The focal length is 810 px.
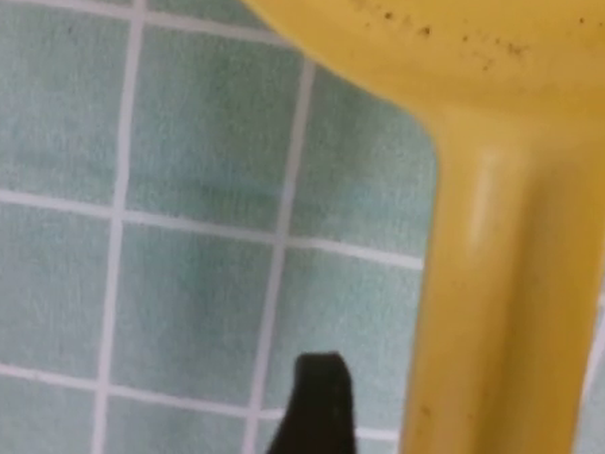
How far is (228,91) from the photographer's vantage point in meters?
0.19

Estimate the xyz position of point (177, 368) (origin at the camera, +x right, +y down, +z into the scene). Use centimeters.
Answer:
(-3.3, 3.8, 21.6)

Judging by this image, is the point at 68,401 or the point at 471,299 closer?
the point at 471,299

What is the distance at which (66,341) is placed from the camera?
214mm

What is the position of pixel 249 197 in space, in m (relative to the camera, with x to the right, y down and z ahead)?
(-0.013, -0.007, 0.200)

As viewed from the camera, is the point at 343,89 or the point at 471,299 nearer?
the point at 471,299

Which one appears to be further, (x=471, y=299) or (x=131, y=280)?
(x=131, y=280)

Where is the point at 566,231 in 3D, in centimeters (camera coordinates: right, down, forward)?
(4.6, 0.1, 14.7)

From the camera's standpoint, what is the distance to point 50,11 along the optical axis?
0.19 m

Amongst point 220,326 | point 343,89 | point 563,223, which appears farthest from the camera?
point 220,326

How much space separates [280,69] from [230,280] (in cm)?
5.5

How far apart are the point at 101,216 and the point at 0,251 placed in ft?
0.10

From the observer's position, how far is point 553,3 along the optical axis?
0.18m

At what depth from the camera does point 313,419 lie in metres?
0.09

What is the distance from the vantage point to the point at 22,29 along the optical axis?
0.19 meters

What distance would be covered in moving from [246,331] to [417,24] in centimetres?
8.8

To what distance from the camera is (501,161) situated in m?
0.15

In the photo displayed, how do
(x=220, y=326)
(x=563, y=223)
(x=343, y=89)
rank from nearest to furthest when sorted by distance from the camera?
(x=563, y=223)
(x=343, y=89)
(x=220, y=326)

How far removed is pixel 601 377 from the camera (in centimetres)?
21.3

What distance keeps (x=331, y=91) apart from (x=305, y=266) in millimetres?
45

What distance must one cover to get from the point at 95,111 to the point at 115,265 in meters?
0.04

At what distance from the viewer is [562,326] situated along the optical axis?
148 mm

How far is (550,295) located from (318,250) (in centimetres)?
6.9
